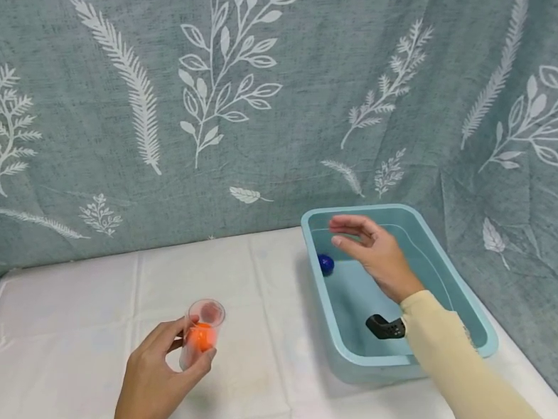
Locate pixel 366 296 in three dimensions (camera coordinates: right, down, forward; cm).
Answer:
(17.8, 19.8, 75.7)

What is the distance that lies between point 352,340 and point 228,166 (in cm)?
43.8

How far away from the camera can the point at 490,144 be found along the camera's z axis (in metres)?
0.663

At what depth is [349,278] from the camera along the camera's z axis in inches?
30.78

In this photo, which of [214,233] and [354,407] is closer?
[354,407]

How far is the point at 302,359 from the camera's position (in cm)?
66.1

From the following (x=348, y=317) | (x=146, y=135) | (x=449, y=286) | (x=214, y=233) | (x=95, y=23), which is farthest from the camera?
(x=214, y=233)

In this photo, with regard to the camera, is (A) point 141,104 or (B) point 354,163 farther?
(B) point 354,163

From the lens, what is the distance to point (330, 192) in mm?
827

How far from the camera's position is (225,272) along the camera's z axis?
0.786m

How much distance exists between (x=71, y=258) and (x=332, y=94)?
67.3 cm

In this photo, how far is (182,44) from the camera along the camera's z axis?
47.3cm

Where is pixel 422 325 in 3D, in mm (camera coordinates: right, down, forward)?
(179, 161, 470)

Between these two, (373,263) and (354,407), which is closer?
(373,263)

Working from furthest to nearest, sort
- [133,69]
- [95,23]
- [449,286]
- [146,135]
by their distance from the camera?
[449,286] → [146,135] → [133,69] → [95,23]

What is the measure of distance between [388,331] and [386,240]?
0.140 meters

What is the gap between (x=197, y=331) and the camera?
0.447 meters

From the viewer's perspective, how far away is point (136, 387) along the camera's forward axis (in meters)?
0.389

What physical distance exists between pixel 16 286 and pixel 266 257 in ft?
1.818

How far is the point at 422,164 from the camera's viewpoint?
0.828 meters

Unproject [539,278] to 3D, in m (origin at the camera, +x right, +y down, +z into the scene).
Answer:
(0.451, 0.132, 0.671)

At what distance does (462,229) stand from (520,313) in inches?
7.60

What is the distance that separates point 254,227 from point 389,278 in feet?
1.331
